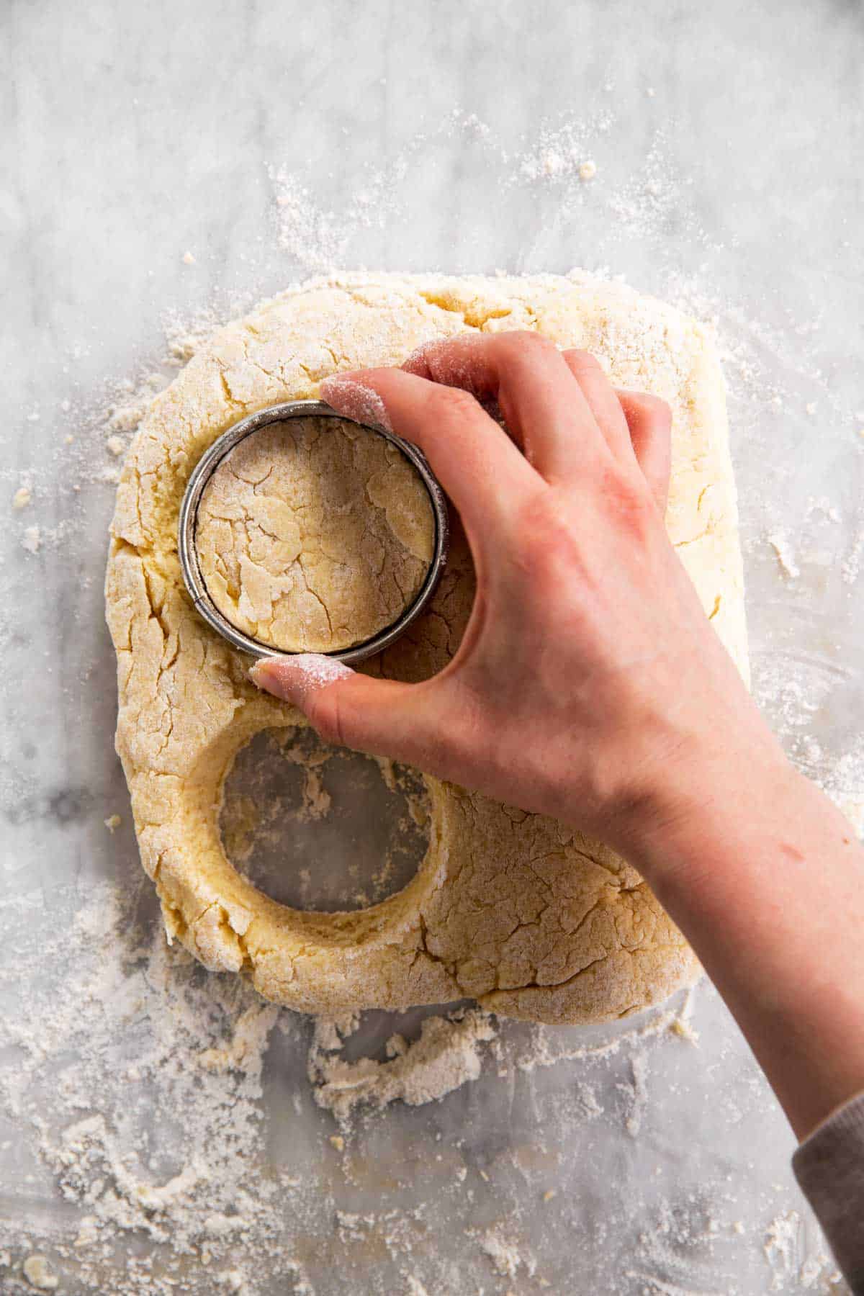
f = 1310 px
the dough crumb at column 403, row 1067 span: 54 mm
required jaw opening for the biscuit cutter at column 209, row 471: 68 mm
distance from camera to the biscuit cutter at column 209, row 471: 333 mm
